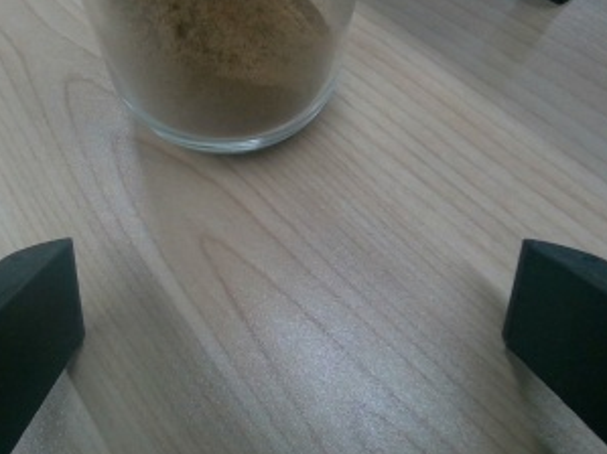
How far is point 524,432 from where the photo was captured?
0.325 feet

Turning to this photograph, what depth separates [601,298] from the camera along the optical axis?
0.230 ft

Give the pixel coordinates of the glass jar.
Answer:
[224, 63]

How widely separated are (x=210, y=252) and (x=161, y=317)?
0.020m

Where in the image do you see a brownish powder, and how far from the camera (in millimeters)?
(228, 27), 87 millimeters

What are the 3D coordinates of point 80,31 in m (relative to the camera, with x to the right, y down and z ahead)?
(-0.077, -0.068, 0.144)

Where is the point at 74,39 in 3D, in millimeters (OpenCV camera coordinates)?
(-78, -64, 142)

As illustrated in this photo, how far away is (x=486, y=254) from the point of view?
118mm

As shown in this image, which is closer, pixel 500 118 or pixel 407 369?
pixel 407 369

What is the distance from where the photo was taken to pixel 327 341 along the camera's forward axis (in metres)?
0.104

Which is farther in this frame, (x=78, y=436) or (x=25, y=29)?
(x=25, y=29)

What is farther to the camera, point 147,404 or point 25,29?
point 25,29

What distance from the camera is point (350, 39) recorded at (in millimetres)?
150

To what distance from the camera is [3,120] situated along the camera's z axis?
12.5 centimetres

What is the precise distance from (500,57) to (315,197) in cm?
8.2

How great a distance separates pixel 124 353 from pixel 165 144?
0.197 ft

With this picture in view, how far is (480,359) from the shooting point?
0.105 m

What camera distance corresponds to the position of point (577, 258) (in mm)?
80

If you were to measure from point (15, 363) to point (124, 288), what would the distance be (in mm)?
43
